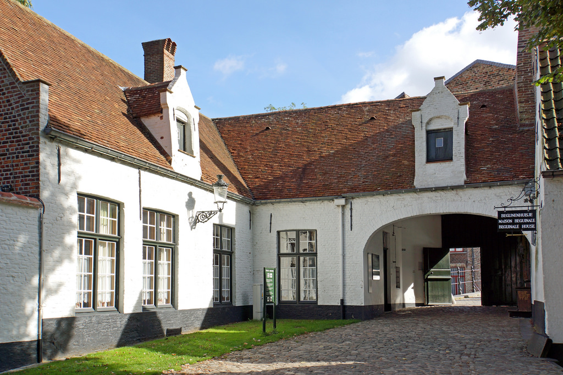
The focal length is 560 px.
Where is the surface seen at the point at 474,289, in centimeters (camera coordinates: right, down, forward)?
(1196, 629, 3484)

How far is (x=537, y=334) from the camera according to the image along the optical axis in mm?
9445

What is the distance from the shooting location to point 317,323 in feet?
45.2

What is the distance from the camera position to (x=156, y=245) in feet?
38.2

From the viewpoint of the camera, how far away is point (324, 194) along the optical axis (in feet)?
50.4

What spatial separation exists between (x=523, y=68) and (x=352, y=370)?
36.2 ft

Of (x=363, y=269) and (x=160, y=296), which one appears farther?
(x=363, y=269)

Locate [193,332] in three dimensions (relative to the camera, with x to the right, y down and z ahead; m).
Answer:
(-1.88, 3.13, 12.09)

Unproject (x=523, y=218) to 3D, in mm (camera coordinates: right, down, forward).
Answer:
(4265, 552, 9914)

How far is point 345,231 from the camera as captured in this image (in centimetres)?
1516

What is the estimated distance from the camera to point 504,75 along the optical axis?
20734 millimetres

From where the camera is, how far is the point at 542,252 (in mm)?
8633

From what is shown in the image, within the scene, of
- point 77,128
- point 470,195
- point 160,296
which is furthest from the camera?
point 470,195

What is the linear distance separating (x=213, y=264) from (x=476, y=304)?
13.1 meters

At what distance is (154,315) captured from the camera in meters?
11.1

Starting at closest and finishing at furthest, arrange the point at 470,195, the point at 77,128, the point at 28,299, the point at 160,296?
the point at 28,299, the point at 77,128, the point at 160,296, the point at 470,195

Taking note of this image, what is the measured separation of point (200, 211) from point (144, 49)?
6.14 m

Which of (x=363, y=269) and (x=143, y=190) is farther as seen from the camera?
(x=363, y=269)

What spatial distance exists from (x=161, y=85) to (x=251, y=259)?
5656mm

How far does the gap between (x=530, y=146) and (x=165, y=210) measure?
30.0ft

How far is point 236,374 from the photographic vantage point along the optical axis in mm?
7348

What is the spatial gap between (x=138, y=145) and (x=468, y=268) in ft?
88.4

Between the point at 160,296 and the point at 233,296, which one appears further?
the point at 233,296
